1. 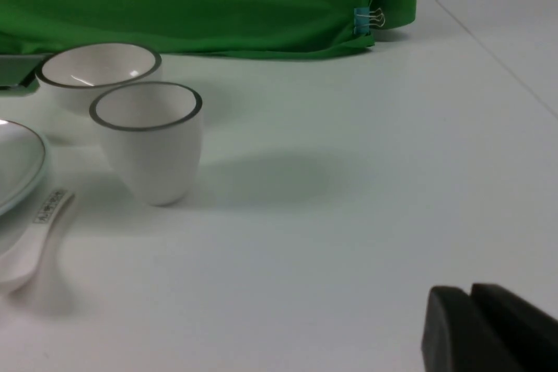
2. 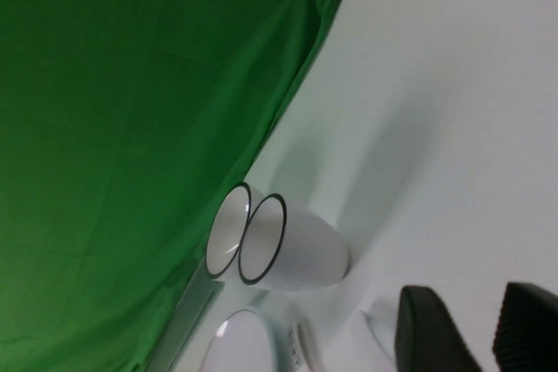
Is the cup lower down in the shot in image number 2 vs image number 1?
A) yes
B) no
A) yes
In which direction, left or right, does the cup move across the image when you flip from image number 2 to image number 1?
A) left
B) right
A) left
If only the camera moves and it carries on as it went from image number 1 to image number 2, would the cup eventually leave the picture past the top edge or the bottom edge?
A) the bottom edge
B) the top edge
A) the bottom edge
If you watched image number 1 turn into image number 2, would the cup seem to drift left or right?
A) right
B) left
A) right
